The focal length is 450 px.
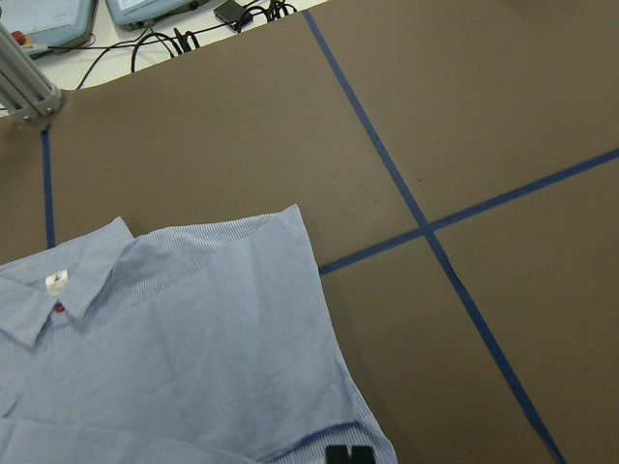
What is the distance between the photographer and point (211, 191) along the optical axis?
1.719 feet

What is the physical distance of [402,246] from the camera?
455 mm

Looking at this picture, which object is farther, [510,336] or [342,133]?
[342,133]

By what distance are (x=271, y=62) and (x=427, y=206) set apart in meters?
0.308

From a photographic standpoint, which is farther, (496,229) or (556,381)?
(496,229)

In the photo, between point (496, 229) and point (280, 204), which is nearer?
point (496, 229)

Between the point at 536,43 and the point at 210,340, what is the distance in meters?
0.525

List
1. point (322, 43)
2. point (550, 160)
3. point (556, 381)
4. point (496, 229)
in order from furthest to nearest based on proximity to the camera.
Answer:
1. point (322, 43)
2. point (550, 160)
3. point (496, 229)
4. point (556, 381)

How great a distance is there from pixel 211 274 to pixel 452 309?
9.56 inches

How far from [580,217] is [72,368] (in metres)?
0.521

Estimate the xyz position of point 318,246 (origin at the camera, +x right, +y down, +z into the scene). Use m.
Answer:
(0.008, 0.017, 0.469)

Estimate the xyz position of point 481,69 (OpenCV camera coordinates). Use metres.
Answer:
(0.211, -0.200, 0.553)

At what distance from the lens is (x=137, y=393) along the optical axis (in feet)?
1.351

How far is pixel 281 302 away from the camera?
43.8 centimetres

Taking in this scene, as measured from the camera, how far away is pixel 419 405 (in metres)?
0.381

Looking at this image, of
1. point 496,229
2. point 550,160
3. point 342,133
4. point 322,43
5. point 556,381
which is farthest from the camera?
point 322,43

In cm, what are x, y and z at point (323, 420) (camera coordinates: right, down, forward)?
(1.1, 16.3, 38.3)

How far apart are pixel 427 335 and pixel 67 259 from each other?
40.0 centimetres

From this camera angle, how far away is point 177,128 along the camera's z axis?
581 mm

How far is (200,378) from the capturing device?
40.6cm

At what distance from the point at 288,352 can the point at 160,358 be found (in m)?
0.124

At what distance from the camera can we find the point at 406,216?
47.1cm

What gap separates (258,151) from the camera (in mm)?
543
